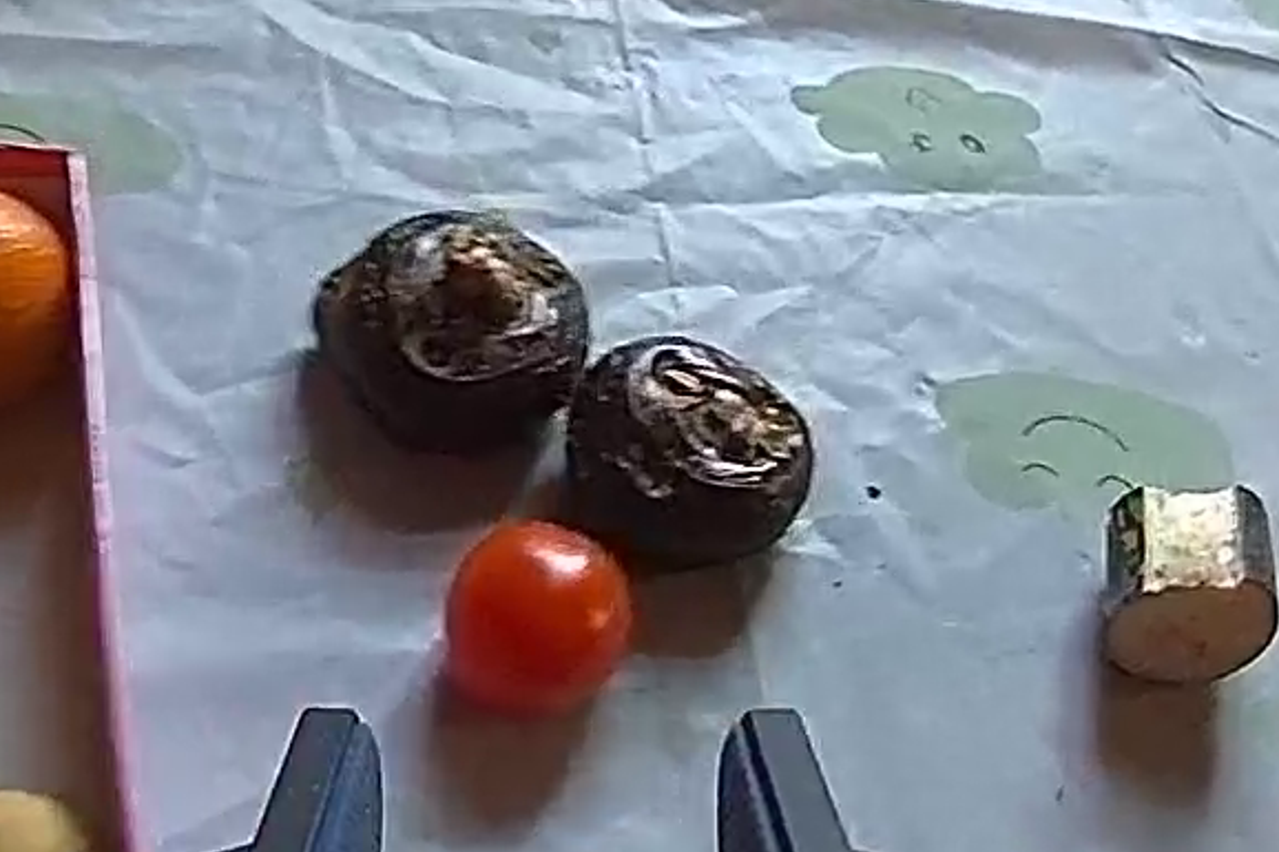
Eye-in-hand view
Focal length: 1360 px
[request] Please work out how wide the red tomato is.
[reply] Somewhere near 28 millimetres.
